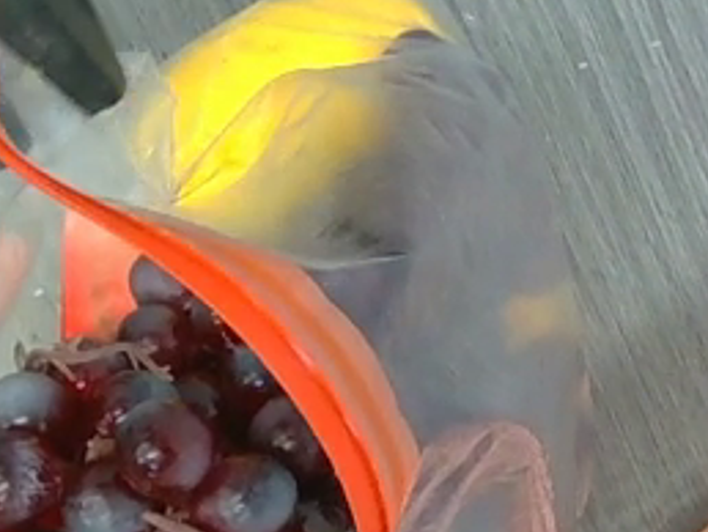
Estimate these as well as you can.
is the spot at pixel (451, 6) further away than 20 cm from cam Yep.
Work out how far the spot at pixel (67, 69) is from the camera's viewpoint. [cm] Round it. Maybe 16 cm.
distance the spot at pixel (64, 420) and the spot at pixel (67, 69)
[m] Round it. Estimated: 0.09 m.
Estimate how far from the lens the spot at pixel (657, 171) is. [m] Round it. 0.39 m.
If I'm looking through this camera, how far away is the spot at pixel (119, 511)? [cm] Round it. The camera is 22 cm from the spot at pixel (119, 511).
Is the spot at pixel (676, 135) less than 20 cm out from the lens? Nope.
